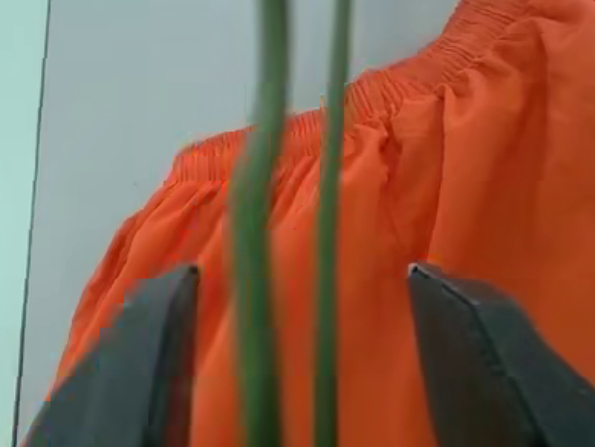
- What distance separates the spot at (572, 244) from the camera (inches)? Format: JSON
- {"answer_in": 8.0}
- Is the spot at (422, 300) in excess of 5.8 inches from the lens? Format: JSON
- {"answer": false}
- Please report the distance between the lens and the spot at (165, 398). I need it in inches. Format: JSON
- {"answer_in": 2.7}
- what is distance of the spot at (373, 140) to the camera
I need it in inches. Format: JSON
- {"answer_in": 9.9}
